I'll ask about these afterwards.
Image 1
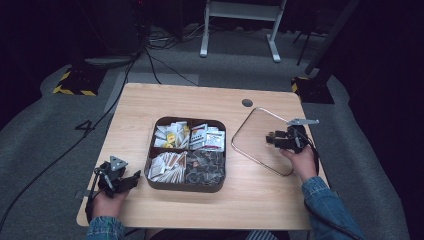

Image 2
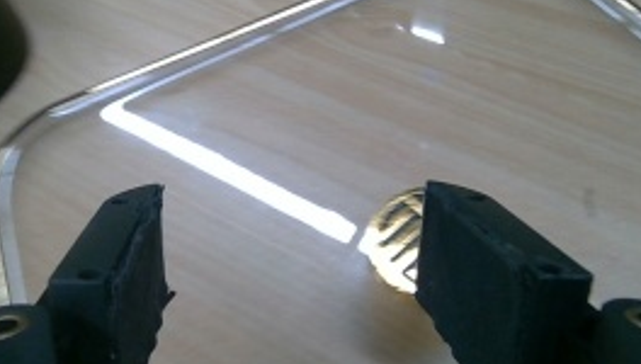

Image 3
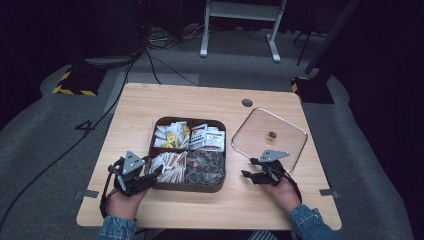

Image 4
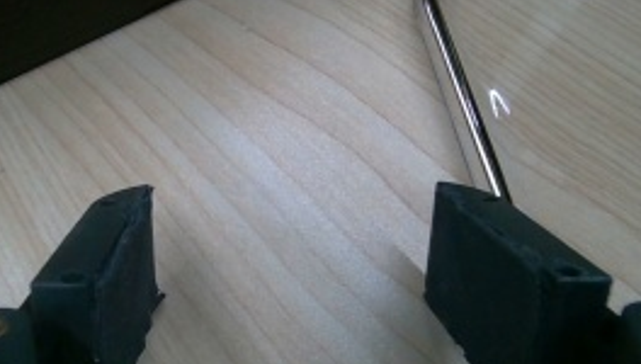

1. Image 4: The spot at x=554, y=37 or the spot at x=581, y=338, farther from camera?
the spot at x=554, y=37
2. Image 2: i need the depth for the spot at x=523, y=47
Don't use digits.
twenty-one centimetres
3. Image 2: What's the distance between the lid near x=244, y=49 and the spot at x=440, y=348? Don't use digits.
fourteen centimetres
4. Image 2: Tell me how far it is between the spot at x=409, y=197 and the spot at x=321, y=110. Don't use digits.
eight centimetres
